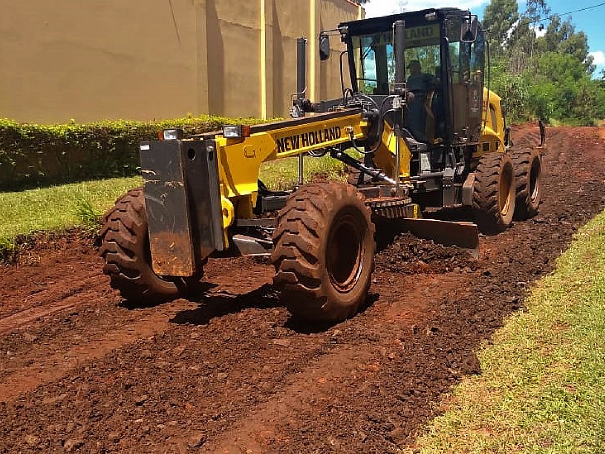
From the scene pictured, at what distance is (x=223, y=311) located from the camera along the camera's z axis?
5.94m

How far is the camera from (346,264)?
5.77 meters

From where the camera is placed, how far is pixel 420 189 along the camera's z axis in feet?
27.3

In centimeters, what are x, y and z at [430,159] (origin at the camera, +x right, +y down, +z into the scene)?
(181, -95, 868)

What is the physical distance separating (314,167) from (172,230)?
8405 mm

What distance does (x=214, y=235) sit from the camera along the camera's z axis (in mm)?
5237

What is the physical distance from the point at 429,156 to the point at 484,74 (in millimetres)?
1740

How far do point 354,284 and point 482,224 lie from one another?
3.79 metres

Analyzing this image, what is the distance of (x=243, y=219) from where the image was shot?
5715 millimetres

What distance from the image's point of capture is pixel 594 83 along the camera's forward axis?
43.8 m

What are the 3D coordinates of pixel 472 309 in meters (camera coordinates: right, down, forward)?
(1.56, 0.75, 5.64)

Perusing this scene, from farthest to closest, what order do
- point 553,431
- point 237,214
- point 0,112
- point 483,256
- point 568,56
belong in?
1. point 568,56
2. point 0,112
3. point 483,256
4. point 237,214
5. point 553,431

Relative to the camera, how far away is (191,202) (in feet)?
17.2

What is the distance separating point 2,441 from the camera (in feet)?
12.0

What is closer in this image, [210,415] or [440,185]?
[210,415]

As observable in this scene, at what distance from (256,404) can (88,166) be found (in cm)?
1035

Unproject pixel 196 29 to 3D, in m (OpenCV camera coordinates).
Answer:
(-3.00, -5.57, 17.26)

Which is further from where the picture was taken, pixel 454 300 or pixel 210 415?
pixel 454 300

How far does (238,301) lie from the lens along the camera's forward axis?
20.8ft

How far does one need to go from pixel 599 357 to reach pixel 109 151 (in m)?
11.3

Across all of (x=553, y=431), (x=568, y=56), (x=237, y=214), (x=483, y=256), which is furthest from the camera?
(x=568, y=56)

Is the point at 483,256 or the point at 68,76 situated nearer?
the point at 483,256

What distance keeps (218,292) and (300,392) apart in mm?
2808
